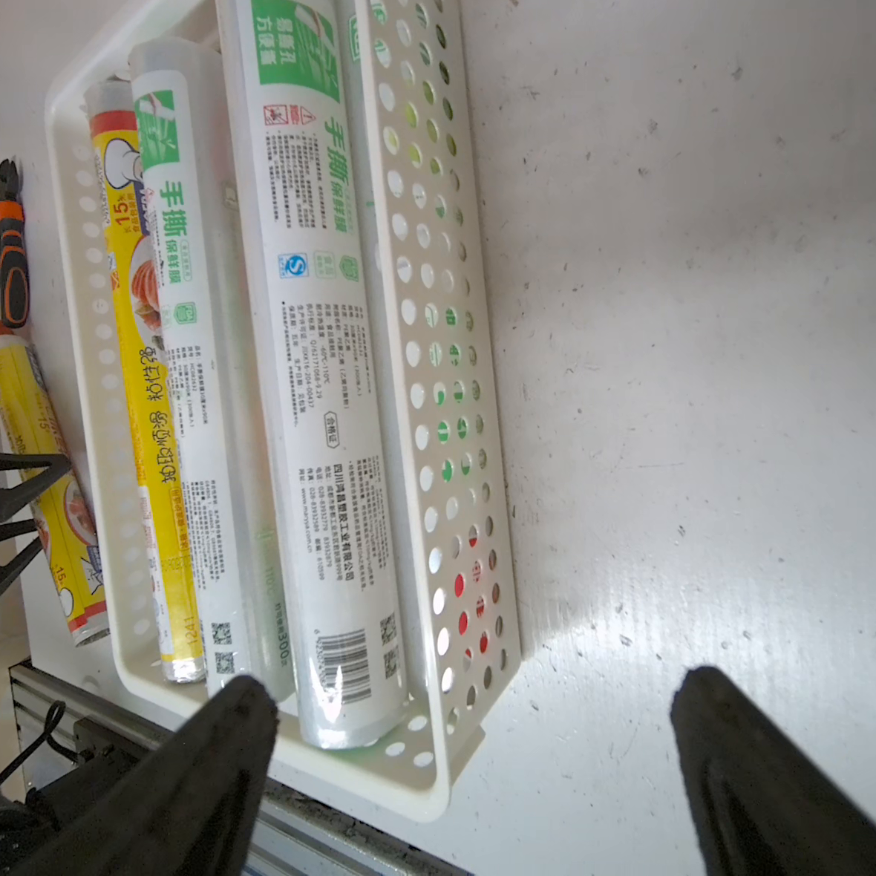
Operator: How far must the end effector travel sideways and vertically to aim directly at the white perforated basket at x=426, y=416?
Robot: left: 0.013 metres; up: 0.007 metres
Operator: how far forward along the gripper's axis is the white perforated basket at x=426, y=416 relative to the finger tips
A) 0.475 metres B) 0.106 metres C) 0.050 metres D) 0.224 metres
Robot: B)
